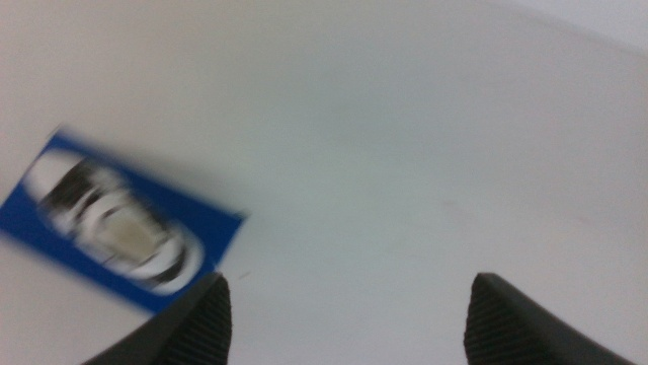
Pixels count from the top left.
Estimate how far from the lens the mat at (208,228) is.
Roughly 39.8 cm
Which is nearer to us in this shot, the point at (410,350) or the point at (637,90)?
The point at (410,350)
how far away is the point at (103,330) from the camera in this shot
Roughly 36.3 cm
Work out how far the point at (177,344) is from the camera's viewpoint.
Roughly 8.3 cm
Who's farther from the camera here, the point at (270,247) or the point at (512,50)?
The point at (512,50)
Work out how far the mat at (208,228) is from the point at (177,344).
Roughly 32.4 cm
